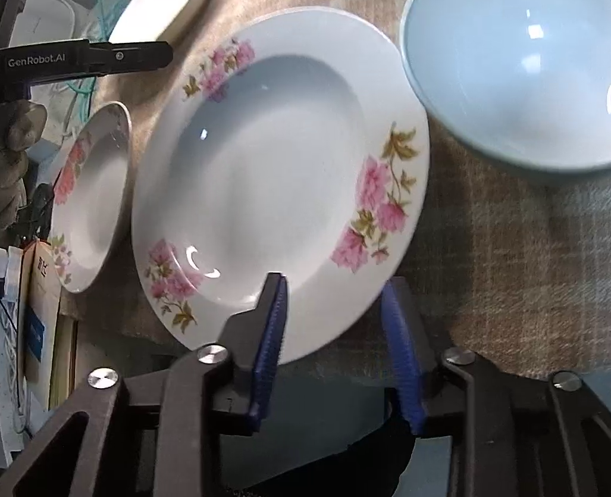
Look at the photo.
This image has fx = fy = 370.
depth from camera for the spot at (606, 136) Roughly 9.3 cm
Can the camera see the pale blue bowl right now? Yes
